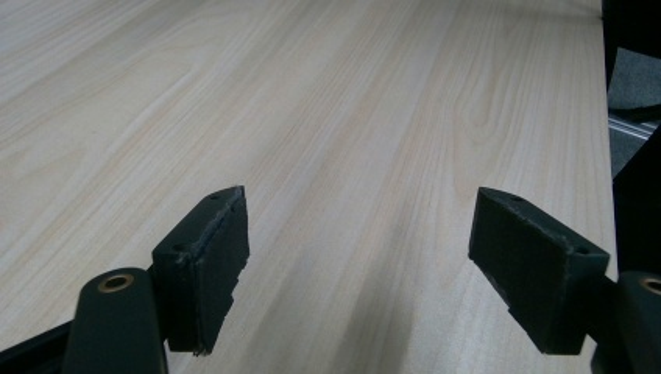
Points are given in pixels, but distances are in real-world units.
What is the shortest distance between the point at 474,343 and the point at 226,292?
94mm

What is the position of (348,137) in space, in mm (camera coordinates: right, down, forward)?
(9, -25, 173)

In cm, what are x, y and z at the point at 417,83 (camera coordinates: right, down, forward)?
(5.1, -6.2, 20.0)

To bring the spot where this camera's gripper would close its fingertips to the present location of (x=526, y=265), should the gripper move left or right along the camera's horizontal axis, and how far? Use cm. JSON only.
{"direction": "right", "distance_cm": 3.5}

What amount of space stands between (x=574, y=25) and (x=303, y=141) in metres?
0.235

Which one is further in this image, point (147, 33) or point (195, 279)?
point (147, 33)

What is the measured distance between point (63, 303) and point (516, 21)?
314 millimetres

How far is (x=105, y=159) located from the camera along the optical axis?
15.3 cm

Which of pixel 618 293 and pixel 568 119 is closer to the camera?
pixel 618 293

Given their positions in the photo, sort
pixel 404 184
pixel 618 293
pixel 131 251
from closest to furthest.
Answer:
pixel 618 293, pixel 131 251, pixel 404 184

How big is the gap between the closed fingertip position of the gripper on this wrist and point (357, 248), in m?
0.032

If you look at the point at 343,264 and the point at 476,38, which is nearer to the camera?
the point at 343,264

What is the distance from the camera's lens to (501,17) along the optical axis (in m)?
0.250

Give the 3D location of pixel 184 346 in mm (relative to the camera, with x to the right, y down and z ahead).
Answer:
(-30, 32, 68)

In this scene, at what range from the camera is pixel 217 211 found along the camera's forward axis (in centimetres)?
8.1

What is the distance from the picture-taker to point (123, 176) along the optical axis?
14.9cm

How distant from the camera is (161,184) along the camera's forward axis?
0.489 feet

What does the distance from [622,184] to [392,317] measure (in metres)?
0.408

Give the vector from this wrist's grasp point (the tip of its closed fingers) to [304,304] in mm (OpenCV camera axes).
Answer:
(-19, 36, 13)

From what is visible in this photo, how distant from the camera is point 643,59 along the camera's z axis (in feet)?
4.310

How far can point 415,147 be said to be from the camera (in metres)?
0.173

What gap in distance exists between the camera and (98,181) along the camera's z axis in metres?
0.147

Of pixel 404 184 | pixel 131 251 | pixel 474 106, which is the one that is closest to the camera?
pixel 131 251

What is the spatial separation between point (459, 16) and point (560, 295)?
23.5 centimetres

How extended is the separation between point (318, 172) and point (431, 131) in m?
0.067

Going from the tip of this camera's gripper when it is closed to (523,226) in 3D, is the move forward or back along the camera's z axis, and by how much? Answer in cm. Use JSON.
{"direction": "back", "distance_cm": 3.5}

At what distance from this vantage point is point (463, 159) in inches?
6.75
